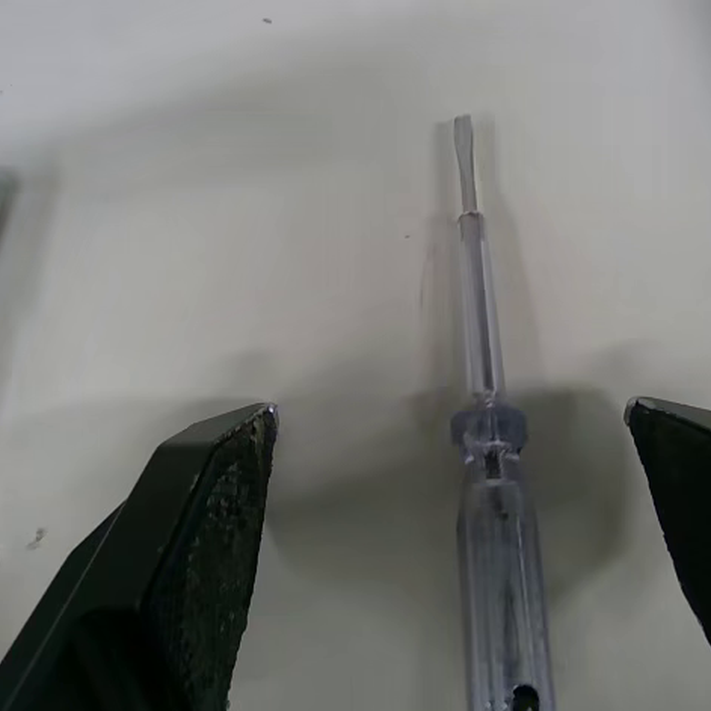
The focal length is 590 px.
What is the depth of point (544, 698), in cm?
8.1
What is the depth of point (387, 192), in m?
0.123
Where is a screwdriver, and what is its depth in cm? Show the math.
Location: (483, 453)
Endpoints: (451, 423), (526, 418)
Size in the image = √((526 - 451)² + (423 - 418)²) = 75 px
Actual size ≈ 1.3 cm
Distance = focal length · actual size / size in the image = 590 · 1.3 / 75 = 10.2 cm
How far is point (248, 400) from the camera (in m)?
0.109
